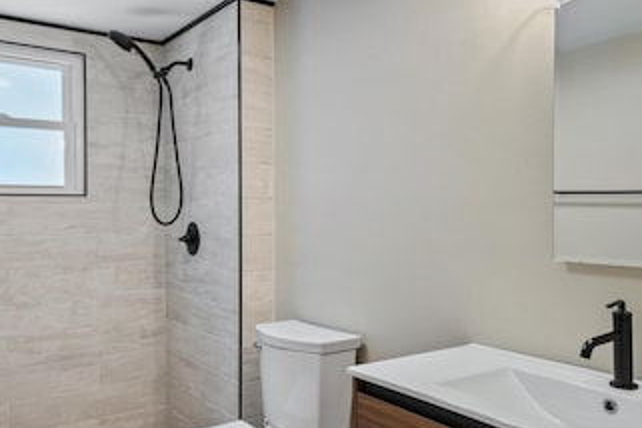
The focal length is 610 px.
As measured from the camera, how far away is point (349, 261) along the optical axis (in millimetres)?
2438

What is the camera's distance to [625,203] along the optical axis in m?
1.54

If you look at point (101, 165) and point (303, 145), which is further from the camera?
point (101, 165)

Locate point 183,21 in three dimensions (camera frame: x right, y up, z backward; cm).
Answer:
(-72, 101, -320)

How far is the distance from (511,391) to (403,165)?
87 cm

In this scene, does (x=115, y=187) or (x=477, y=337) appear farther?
(x=115, y=187)

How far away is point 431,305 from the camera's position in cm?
207

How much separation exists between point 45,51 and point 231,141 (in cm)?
117

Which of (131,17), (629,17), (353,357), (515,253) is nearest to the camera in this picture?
(629,17)

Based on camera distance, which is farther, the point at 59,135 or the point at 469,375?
the point at 59,135

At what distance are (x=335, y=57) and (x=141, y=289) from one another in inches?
71.3

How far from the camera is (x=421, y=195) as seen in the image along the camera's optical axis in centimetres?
210

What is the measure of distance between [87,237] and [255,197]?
1.07 metres

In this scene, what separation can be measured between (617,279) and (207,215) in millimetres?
2068

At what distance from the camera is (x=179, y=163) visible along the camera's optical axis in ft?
11.2

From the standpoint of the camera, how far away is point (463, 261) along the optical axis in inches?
77.0

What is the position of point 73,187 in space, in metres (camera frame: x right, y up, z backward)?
(-1.33, 0.15, -3.28)

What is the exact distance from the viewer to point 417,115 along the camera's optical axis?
2.11 m

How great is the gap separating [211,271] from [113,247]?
0.69m

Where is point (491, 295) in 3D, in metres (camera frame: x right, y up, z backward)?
(0.51, -0.24, -1.87)

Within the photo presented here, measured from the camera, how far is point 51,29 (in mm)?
3207

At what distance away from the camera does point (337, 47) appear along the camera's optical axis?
2.50 meters

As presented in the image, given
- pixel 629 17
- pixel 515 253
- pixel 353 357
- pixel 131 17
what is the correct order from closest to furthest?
pixel 629 17
pixel 515 253
pixel 353 357
pixel 131 17
